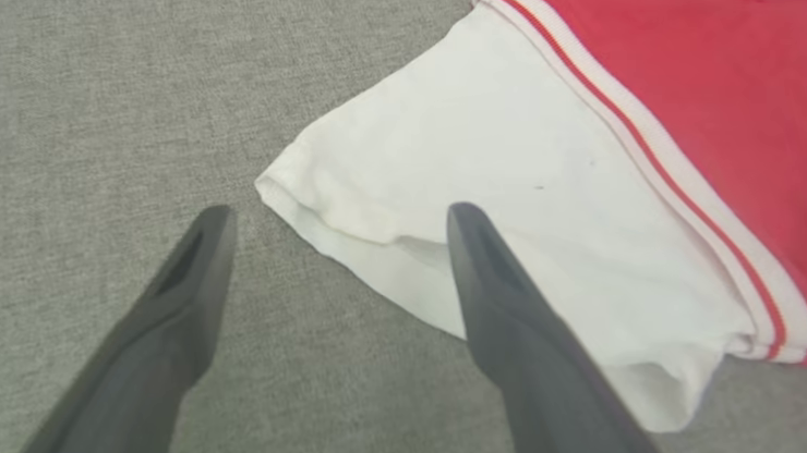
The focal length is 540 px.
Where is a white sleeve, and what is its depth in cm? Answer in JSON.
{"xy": [474, 130], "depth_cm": 18.1}
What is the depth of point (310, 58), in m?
0.195
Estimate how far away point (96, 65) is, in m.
0.185
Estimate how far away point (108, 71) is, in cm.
18.5
